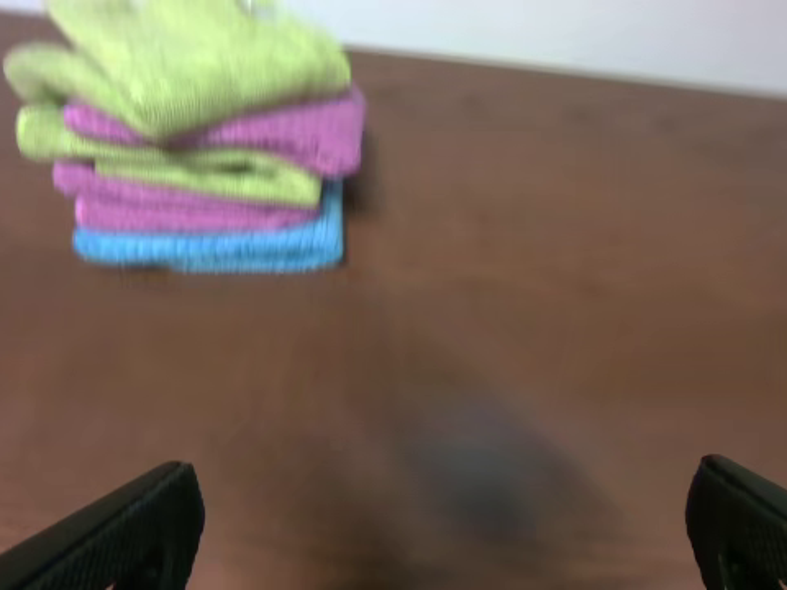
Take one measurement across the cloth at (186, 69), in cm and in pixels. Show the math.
Real size ≈ 19.1 cm
Edge pixels: (5, 69), (348, 69)
Apparent size = 348 - 5 = 343 px
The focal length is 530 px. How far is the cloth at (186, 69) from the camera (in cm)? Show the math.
Distance = focal length · real size / apparent size = 530 · 19.1 / 343 = 29.5 cm
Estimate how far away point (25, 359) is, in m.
0.29
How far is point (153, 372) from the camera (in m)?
0.29
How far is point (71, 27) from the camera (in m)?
0.29
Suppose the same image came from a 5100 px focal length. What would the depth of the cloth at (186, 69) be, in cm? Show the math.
Distance = focal length · real size / apparent size = 5100 · 19.1 / 343 = 284.0 cm
